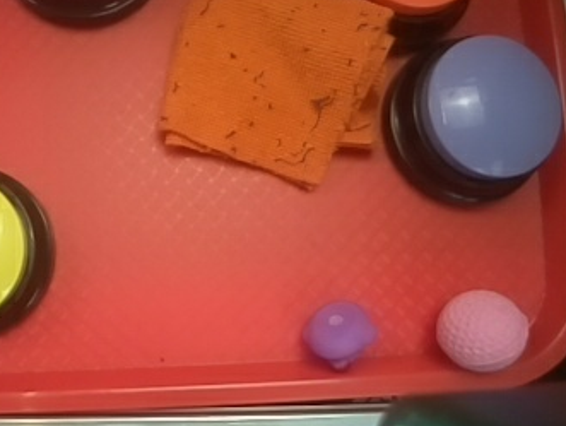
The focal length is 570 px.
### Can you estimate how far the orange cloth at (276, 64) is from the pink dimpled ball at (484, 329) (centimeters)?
16.1

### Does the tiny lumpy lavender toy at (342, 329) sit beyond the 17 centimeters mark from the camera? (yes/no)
yes

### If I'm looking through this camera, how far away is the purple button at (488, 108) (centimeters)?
29.9

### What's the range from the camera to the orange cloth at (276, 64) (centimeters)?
28.9

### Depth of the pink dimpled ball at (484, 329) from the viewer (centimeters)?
28.0

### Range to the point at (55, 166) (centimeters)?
28.1

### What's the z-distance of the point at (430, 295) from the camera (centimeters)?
31.1

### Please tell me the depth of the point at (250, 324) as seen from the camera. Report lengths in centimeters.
28.9

